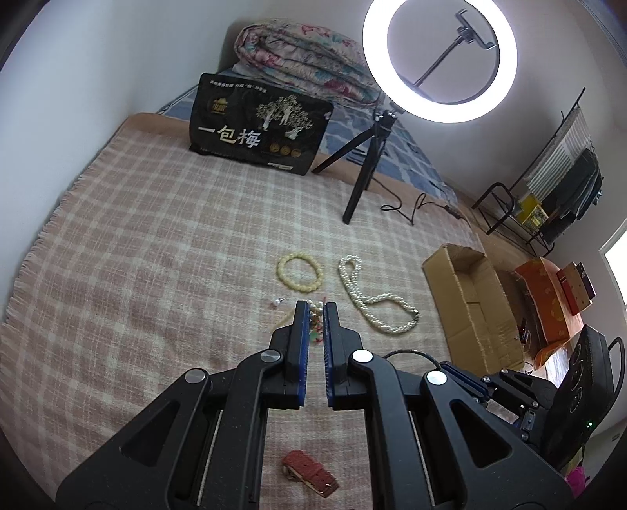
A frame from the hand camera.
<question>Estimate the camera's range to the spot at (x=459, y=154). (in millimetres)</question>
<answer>Approximately 1610 millimetres.</answer>
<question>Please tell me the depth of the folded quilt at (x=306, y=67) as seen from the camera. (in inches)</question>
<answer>31.9 inches from the camera.</answer>
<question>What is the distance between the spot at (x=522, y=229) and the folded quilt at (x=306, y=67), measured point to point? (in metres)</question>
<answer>Around 2.763 metres.</answer>
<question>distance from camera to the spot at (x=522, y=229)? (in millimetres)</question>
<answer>About 2011 millimetres.</answer>
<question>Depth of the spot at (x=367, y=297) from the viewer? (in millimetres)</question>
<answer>It's about 318 millimetres away.</answer>
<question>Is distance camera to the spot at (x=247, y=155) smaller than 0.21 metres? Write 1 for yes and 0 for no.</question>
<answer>0</answer>
